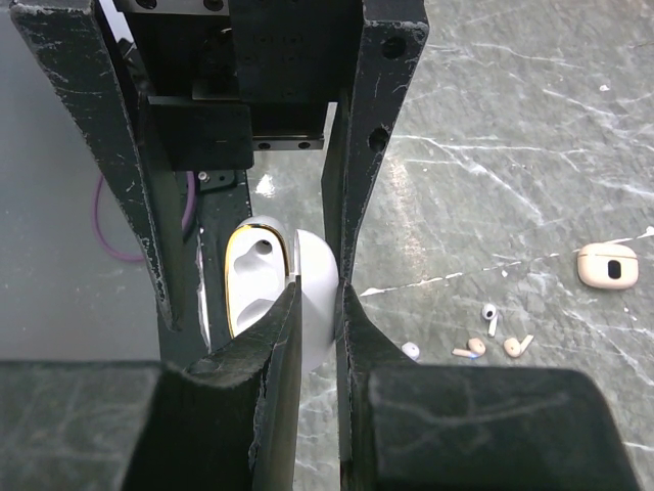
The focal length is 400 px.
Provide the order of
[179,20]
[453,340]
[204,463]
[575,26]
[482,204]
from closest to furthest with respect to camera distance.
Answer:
[204,463], [179,20], [453,340], [482,204], [575,26]

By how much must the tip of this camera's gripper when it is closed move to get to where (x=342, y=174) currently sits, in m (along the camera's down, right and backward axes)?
(-0.045, 0.009, -0.004)

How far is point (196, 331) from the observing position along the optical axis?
42.8 cm

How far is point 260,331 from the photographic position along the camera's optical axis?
96mm

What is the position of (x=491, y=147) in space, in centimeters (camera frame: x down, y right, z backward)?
(-10.9, 17.9, -45.8)

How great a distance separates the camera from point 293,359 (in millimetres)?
104

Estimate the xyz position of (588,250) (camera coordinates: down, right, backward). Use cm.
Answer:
(0.7, 25.4, -39.9)

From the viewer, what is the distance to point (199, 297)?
17.23 inches

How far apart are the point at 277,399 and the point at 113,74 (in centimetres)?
10.3

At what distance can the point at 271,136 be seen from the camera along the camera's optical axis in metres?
0.19

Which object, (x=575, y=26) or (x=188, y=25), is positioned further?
(x=575, y=26)

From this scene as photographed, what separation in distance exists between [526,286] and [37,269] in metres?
0.55

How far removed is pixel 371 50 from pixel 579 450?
0.397 feet

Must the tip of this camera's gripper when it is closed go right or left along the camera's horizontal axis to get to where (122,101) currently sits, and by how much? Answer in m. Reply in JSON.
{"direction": "left", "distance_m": 0.060}

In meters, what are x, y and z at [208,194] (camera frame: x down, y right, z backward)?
(-0.057, -0.147, -0.471)

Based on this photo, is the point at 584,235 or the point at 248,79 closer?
the point at 248,79

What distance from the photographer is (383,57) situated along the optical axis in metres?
0.13

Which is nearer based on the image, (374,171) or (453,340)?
(374,171)

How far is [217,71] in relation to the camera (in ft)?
0.51

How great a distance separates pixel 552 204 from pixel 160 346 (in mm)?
449

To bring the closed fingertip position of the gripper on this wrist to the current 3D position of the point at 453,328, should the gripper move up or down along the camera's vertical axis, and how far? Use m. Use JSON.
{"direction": "down", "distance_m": 0.069}

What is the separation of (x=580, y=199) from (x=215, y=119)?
1.360 feet

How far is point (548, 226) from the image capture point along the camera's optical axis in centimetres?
42.8

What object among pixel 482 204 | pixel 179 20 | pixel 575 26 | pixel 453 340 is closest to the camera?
pixel 179 20

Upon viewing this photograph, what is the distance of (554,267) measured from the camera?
0.42 m

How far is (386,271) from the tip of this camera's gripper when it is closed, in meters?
0.29

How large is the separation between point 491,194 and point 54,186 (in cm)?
52.2
